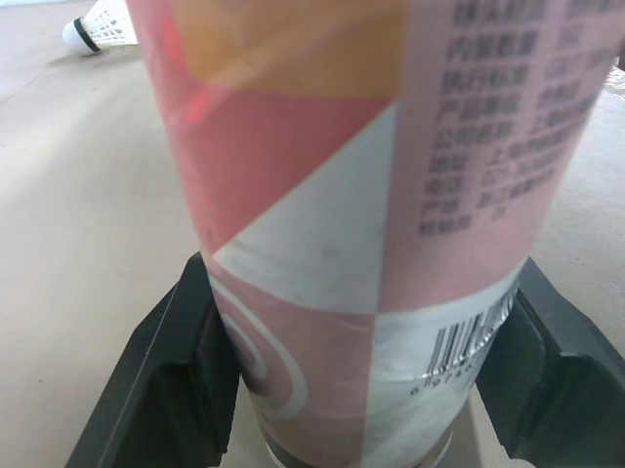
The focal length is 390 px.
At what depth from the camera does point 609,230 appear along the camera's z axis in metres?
0.123

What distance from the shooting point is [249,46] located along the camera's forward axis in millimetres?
41

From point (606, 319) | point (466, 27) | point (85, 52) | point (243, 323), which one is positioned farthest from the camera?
point (85, 52)

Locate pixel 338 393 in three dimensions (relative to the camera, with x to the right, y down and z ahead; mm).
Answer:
(4, 24, 57)

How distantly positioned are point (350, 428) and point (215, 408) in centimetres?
2.2

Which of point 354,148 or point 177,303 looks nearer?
point 354,148

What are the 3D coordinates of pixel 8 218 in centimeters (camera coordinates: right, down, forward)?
(-11.9, -0.5, 14.8)

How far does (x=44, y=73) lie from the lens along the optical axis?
28.7 centimetres

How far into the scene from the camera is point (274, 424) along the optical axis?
0.068m

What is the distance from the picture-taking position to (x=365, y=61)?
0.129 feet

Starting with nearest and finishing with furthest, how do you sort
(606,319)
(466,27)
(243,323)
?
(466,27) → (243,323) → (606,319)

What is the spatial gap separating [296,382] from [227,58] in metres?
0.046

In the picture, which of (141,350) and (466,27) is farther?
(141,350)

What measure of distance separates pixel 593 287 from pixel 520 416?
0.210ft

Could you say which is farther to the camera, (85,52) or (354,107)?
(85,52)

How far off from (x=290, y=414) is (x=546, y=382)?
40mm

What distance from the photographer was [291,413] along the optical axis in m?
0.063

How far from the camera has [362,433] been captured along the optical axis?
6.1 cm

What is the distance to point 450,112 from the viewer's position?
0.139 ft

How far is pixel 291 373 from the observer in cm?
5.8

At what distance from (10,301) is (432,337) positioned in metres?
0.125

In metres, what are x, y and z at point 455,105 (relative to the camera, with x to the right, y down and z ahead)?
(0.016, -0.014, 0.042)
